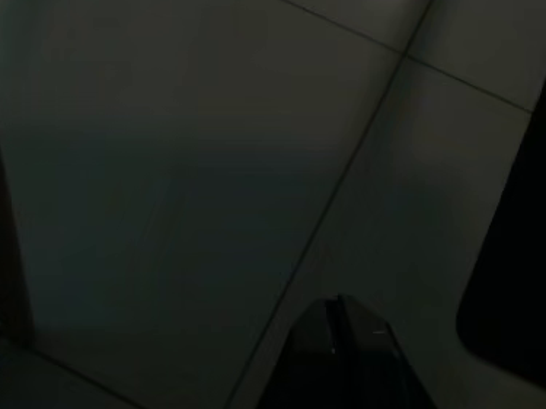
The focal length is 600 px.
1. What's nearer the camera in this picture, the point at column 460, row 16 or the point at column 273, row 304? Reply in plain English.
The nearer to the camera, of the point at column 460, row 16 and the point at column 273, row 304, is the point at column 273, row 304.
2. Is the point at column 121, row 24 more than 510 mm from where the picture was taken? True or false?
True.
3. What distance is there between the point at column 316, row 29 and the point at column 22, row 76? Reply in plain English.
The Euclidean distance from the point at column 316, row 29 to the point at column 22, row 76 measures 436 mm.
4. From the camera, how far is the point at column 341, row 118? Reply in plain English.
The camera sees the point at column 341, row 118 at a depth of 865 mm.
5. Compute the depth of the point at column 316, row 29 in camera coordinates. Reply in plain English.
The camera sees the point at column 316, row 29 at a depth of 921 mm.
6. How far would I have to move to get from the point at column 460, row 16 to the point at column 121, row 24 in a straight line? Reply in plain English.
In the real scene, the point at column 460, row 16 and the point at column 121, row 24 are separated by 525 mm, point to point.
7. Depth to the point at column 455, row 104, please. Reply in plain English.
Seen from the camera, the point at column 455, row 104 lies at a depth of 880 mm.
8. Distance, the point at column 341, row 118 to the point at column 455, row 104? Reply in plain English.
Straight-line distance, the point at column 341, row 118 to the point at column 455, row 104: 174 mm.
